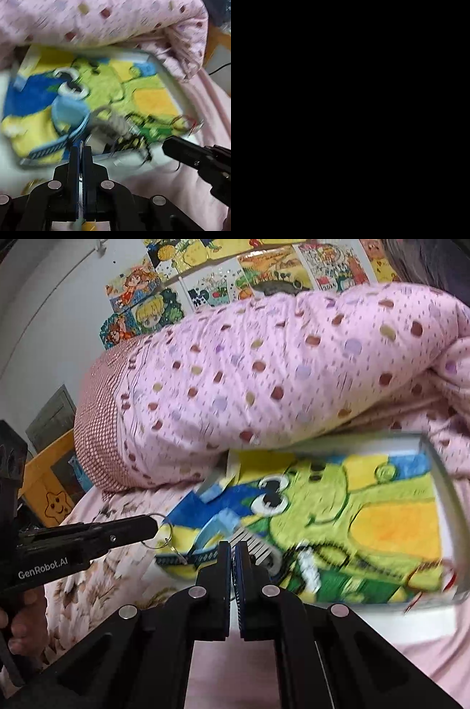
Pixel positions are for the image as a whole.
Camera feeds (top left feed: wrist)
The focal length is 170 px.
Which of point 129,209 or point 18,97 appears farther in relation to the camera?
point 18,97

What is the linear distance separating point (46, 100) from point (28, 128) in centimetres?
6.5

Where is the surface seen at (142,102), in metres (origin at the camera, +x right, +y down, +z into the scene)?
(0.056, -0.027, 0.342)

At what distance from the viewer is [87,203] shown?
2.64 inches

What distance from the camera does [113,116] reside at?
0.717 feet

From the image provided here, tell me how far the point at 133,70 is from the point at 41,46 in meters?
0.225

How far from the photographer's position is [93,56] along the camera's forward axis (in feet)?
1.215

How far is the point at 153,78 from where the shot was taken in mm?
414

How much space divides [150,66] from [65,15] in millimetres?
280

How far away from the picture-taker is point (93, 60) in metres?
0.367

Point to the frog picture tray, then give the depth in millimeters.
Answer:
[148, 55], 436 millimeters

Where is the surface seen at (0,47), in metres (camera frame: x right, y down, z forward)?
(-0.172, -0.107, 0.198)

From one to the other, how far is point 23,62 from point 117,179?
0.256m

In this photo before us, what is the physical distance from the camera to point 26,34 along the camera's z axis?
200 mm

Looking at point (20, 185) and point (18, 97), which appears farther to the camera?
point (18, 97)

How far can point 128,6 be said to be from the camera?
0.252 metres

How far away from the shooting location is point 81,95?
0.957 feet

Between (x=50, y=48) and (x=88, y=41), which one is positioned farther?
(x=50, y=48)
